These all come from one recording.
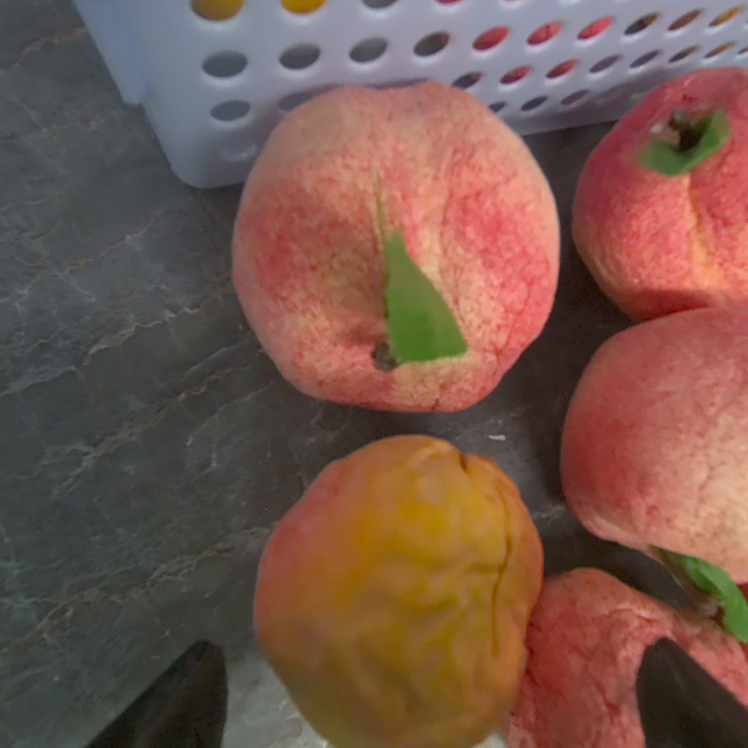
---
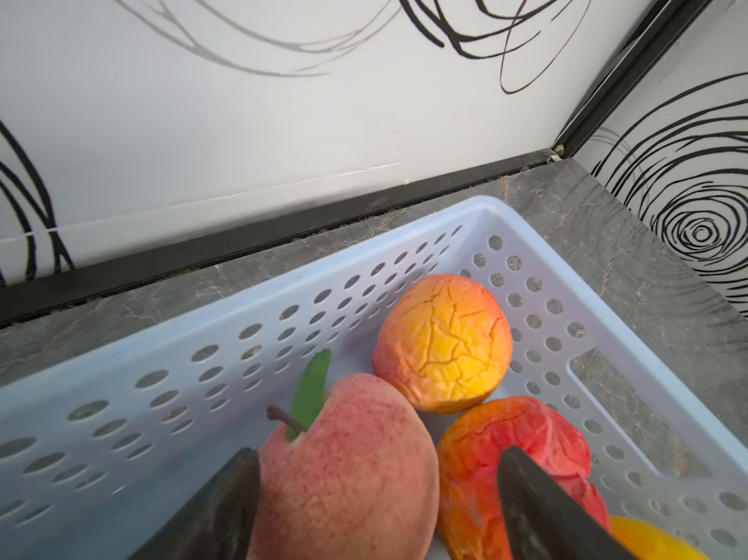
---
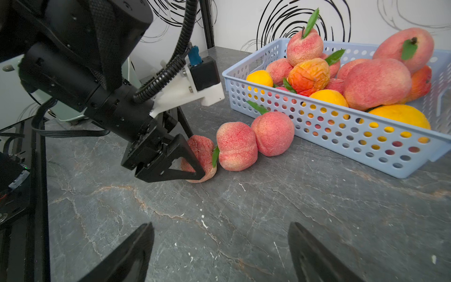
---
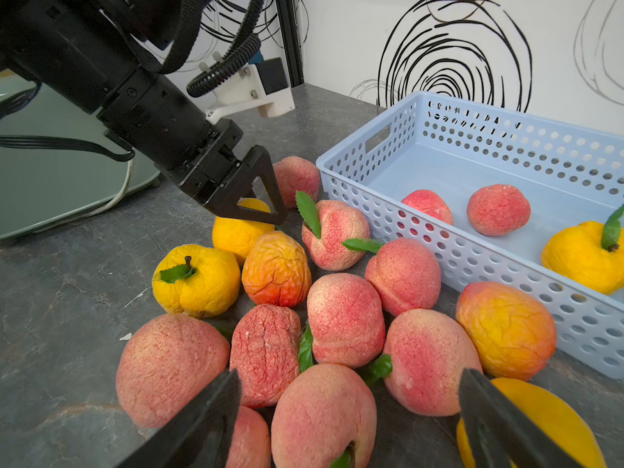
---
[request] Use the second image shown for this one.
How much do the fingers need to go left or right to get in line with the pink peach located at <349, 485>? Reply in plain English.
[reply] 0.4 inches to the left, more or less.
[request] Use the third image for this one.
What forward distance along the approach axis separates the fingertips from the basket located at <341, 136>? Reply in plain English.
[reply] Around 6.0 inches to go.
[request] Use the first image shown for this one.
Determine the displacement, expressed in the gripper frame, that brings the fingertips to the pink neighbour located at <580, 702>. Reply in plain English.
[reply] 1.3 inches to the right, 0.9 inches down and 0.3 inches forward in the hand's frame.
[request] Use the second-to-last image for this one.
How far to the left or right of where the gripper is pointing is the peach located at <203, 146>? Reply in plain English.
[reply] It's 1.2 inches to the left.
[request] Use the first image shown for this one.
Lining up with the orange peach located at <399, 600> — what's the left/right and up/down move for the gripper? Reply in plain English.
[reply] Correction is 0.2 inches to the left and 0.6 inches up.
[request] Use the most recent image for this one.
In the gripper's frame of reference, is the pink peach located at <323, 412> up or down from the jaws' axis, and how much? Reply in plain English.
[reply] Shift 2.6 inches down to line up.
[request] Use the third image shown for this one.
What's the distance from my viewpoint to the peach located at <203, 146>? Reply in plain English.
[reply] Somewhere near 9.8 inches.
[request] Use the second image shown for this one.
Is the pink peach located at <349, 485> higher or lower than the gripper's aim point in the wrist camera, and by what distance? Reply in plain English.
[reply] Approximately 0.4 inches down.
